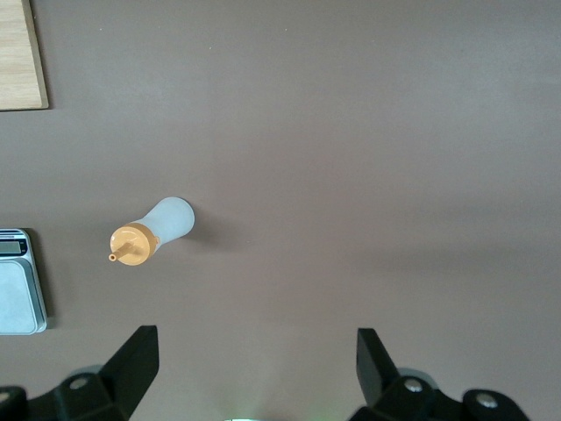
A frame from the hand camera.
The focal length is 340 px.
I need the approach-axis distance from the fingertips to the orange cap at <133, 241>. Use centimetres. 26.6 cm
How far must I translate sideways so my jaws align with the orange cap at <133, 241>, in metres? left: 0.175 m
